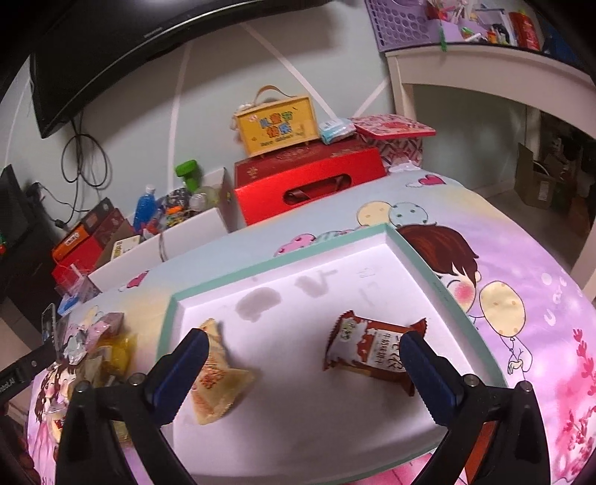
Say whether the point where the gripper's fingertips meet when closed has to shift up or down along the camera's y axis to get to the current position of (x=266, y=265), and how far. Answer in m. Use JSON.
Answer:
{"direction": "up", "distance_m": 0.033}

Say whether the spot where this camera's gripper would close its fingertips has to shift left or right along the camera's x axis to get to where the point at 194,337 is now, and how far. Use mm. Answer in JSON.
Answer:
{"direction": "left", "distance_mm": 50}

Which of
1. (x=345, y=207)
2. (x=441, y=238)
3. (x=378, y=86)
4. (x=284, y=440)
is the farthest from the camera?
(x=378, y=86)

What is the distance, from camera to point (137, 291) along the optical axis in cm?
34.2

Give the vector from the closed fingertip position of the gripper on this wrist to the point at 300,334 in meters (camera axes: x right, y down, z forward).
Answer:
(-0.002, 0.032, 0.085)

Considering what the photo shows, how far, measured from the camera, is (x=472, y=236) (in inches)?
9.14

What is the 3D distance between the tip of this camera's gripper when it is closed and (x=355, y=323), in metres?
0.066

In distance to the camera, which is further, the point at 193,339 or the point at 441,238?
the point at 441,238

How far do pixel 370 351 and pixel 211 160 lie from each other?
67.9 centimetres

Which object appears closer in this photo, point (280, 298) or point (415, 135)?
point (280, 298)

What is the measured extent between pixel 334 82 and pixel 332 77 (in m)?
0.020

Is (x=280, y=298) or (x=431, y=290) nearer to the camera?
(x=431, y=290)

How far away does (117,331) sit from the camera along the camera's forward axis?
10.64 inches

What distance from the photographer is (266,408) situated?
0.166m

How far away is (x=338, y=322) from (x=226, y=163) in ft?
2.064

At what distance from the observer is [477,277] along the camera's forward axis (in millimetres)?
193

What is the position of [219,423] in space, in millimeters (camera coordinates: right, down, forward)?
(-74, 145, 160)

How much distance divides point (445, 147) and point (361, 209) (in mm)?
792

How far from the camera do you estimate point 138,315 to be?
11.64 inches

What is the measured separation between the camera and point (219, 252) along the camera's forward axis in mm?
368

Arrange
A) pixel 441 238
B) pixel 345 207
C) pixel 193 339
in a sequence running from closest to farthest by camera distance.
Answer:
1. pixel 193 339
2. pixel 441 238
3. pixel 345 207

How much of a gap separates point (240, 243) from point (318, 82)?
56.3cm

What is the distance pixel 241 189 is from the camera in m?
0.435

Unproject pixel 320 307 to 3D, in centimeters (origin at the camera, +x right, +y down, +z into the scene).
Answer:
(1.9, 4.5, 23.3)

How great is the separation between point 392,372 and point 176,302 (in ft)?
0.866

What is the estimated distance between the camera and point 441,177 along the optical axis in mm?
361

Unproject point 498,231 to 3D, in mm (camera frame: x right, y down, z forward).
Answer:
(268, -43, 225)
